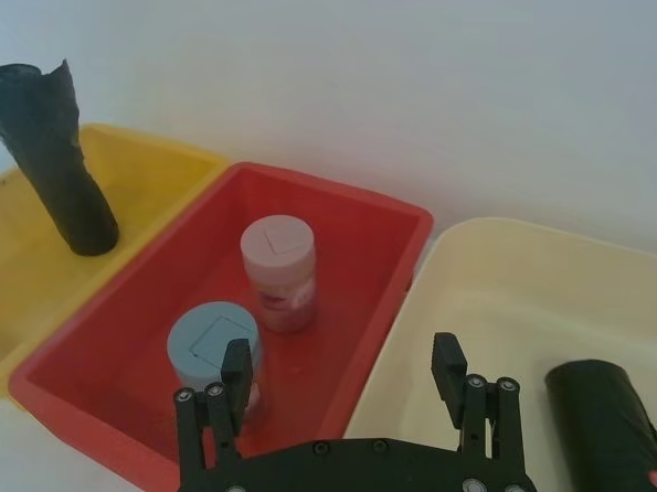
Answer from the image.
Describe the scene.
Three open plastic bins, one yellow, one red and one cream, sit side by side against a pale wall. The red bin holds two jars, one with a pink lid and one with a grey-blue lid, while a dark roll stands in the yellow bin and another lies in the cream one. Two black gripper fingers reach in from the bottom edge.

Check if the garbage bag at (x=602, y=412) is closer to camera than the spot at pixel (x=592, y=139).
Yes

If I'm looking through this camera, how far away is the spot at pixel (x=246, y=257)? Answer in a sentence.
The scene depth at the spot at pixel (x=246, y=257) is 295 millimetres.

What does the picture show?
A black gripper is in front of yellow, red and cream bins holding lidded jars and dark rolls.

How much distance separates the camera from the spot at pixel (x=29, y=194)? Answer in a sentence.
The depth of the spot at pixel (x=29, y=194) is 417 millimetres.

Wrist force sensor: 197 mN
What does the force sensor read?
The wrist force sensor reads 197 mN.

